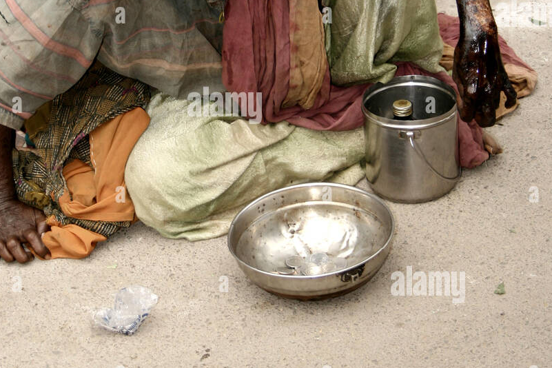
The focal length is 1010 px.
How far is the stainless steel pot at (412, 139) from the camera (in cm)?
294.5
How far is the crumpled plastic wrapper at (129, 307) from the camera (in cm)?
269.1
